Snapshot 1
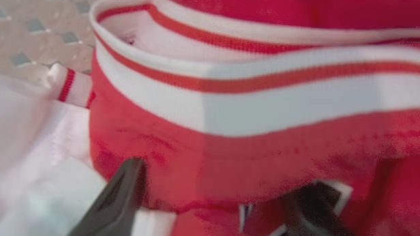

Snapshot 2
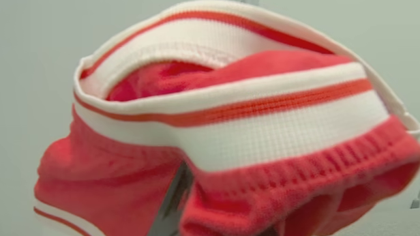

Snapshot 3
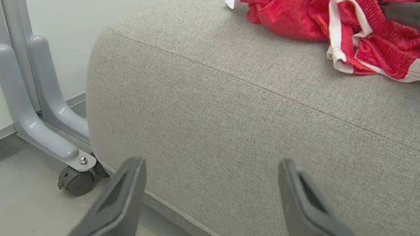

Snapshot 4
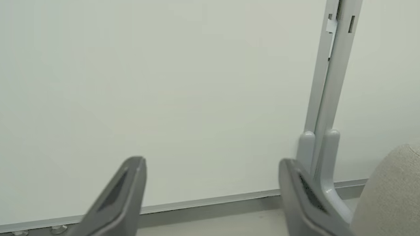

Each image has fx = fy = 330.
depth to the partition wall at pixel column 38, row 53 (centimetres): 61.3
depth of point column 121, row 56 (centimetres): 65.5
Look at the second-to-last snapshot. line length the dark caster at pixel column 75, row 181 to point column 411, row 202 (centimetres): 56.4
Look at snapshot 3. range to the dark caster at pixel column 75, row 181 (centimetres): 63.6
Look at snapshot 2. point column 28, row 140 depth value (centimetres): 68.1
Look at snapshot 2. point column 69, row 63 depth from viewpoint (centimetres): 69.5
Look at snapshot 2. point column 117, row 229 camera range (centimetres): 12.7
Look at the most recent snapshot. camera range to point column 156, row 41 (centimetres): 66.5
